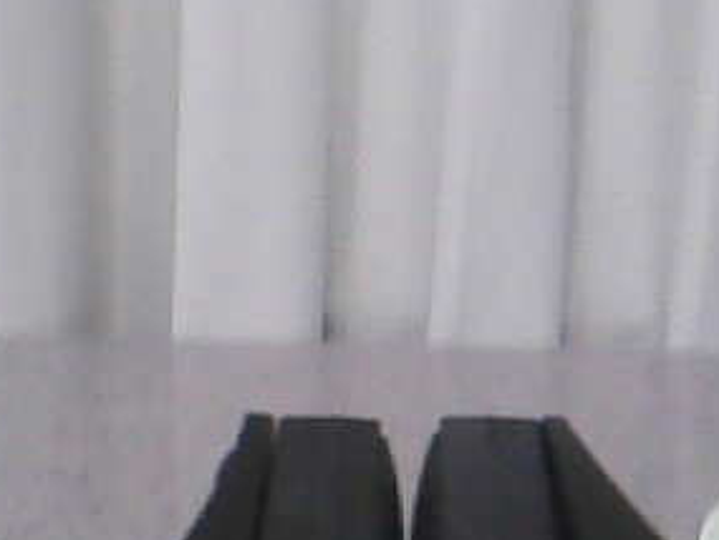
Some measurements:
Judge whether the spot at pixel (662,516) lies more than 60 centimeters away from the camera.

no

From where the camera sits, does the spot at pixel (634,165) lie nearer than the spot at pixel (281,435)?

no

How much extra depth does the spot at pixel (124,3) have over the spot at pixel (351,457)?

63.7 centimeters

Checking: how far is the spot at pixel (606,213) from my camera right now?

75.6 centimeters

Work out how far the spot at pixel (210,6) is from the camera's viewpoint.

71.2 centimeters

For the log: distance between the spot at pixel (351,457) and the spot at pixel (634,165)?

66.7 centimeters

